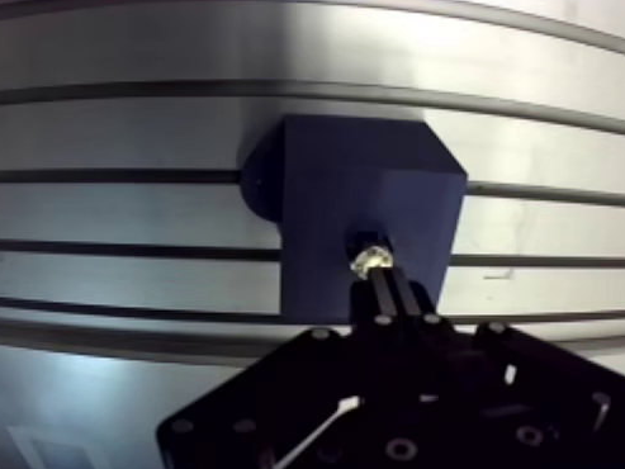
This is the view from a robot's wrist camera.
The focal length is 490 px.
farther from camera (the dark blue block at <360, 186> vs the slotted table at <81, 134>) - the slotted table
Euclidean distance the dark blue block at <360, 186> to the slotted table at <81, 134> - 6.2 inches
viewer distance to pixel <51, 384> - 12.9 inches
Distance (pixel <458, 211>, pixel <611, 84>) - 5.7 inches
less depth (pixel <458, 211> vs pixel <221, 107>) - pixel <458, 211>
estimated depth of pixel <377, 95> - 9.6 inches
